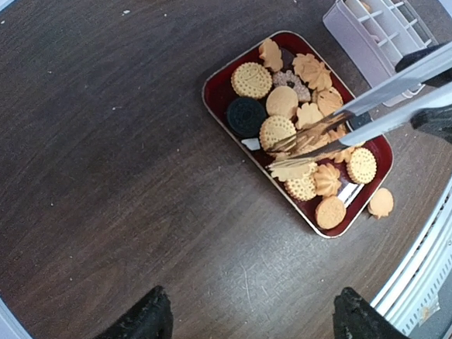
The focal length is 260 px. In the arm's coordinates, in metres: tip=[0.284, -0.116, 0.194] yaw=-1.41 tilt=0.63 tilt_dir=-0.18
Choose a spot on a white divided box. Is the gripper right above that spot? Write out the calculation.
White divided box: at (371, 20)
Going straight down, the gripper lands at: (210, 244)
Offset right in the image ≈ 0.219 m
Offset up in the image ≈ 0.311 m
Image right, in the arm's axes = (cos(yaw), sin(yaw)) = (cos(-1.41), sin(-1.41)) = (0.160, -0.987)
Image up, in the arm's axes = (-sin(yaw), cos(yaw)) = (0.987, 0.160)
Move = offset right × image right + offset up × image up = 0.219 × (0.160, -0.987) + 0.311 × (0.987, 0.160) = (0.342, -0.166) m
Target = tip + move = (0.284, -0.116) + (0.342, -0.166) = (0.626, -0.282) m
Distance to move = √(0.342² + (-0.166)²) = 0.380 m
Lined up (within 0.02 m)? 0.380 ≥ 0.02, so no
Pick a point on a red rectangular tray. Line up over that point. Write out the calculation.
Red rectangular tray: at (218, 94)
Going straight down, the gripper lands at: (210, 244)
Offset right in the image ≈ 0.003 m
Offset up in the image ≈ 0.170 m
Image right, in the arm's axes = (cos(yaw), sin(yaw)) = (cos(-1.41), sin(-1.41)) = (0.160, -0.987)
Image up, in the arm's axes = (-sin(yaw), cos(yaw)) = (0.987, 0.160)
Move = offset right × image right + offset up × image up = 0.003 × (0.160, -0.987) + 0.170 × (0.987, 0.160) = (0.168, 0.024) m
Target = tip + move = (0.284, -0.116) + (0.168, 0.024) = (0.452, -0.092) m
Distance to move = √(0.168² + 0.024²) = 0.170 m
Lined up before moving (within 0.02 m)? 0.170 ≥ 0.02, so no
